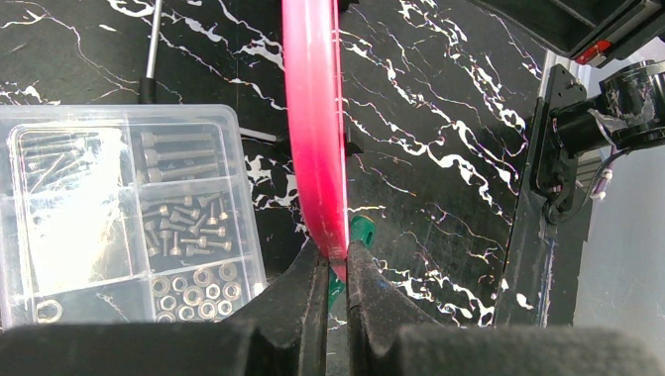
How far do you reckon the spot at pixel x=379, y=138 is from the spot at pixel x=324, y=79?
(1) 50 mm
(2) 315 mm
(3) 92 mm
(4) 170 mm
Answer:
2
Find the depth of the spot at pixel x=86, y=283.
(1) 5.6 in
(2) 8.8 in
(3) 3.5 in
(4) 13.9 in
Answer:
2
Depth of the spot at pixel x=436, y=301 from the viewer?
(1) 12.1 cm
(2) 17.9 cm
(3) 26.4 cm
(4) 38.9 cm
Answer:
4
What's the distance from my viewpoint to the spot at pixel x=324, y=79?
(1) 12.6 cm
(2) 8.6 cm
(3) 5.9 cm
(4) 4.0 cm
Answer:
2
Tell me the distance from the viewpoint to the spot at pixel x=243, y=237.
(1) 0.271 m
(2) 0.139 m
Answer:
1
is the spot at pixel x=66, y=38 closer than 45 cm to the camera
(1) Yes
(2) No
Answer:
1
